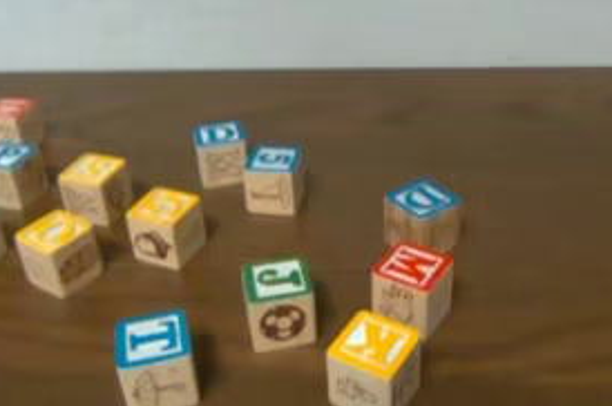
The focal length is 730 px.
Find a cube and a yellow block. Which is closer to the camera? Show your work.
Cube: at (280, 293), depth ≈ 32.9 cm
Yellow block: at (374, 346), depth ≈ 29.8 cm
Compare the depths: 29.8 < 32.9
Closer: yellow block
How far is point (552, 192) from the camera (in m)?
0.447
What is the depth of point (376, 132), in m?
0.523
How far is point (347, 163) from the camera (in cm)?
48.6
